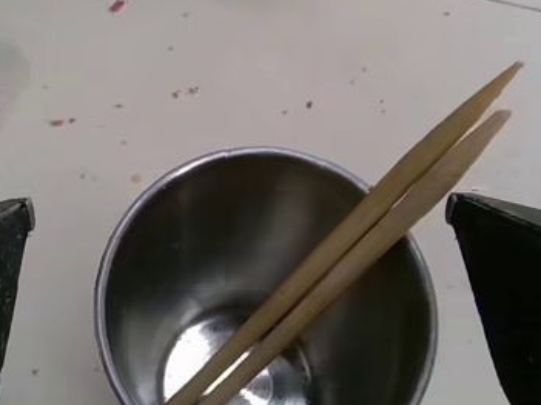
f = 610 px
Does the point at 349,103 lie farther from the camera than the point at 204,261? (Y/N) Y
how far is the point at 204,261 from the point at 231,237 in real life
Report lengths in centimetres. Around 1.0 centimeters
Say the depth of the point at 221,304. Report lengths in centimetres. Around 17.9 centimeters
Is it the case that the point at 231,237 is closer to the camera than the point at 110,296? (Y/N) N
